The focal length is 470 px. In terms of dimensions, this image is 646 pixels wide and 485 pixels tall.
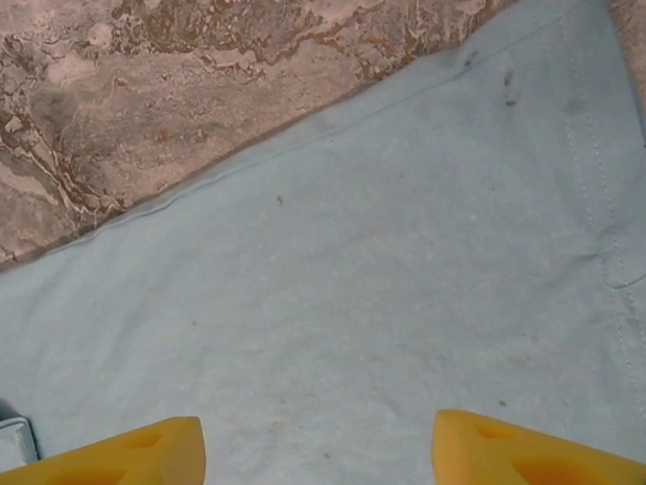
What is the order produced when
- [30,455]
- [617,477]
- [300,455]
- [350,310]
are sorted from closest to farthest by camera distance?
1. [617,477]
2. [350,310]
3. [300,455]
4. [30,455]

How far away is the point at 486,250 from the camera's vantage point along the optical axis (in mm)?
180

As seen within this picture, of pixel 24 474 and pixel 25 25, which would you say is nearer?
pixel 24 474

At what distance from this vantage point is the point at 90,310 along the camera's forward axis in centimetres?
28.4

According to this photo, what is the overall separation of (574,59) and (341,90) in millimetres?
84

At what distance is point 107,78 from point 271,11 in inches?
4.09

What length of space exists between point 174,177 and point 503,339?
17.2 centimetres

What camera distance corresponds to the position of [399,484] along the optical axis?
21.2 cm

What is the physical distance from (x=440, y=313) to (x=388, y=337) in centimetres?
2.6

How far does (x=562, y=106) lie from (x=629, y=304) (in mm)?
72

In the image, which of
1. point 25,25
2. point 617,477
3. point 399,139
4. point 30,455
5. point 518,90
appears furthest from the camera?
point 30,455

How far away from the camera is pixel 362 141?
194 mm

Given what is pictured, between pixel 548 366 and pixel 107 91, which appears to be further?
pixel 107 91

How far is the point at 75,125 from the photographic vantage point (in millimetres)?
264

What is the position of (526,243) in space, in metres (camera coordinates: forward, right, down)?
(0.173, 0.075, 0.000)

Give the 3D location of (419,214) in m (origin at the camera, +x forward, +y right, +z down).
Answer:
(0.189, 0.038, -0.011)

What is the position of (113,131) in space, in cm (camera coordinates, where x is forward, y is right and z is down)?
(25.1, -11.3, -6.0)

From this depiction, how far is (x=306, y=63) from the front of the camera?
0.652ft

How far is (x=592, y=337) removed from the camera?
169mm

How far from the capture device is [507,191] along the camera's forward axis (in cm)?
17.3

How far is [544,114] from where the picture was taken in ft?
0.540

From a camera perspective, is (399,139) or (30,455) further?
(30,455)

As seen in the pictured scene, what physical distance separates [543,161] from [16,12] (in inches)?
11.56
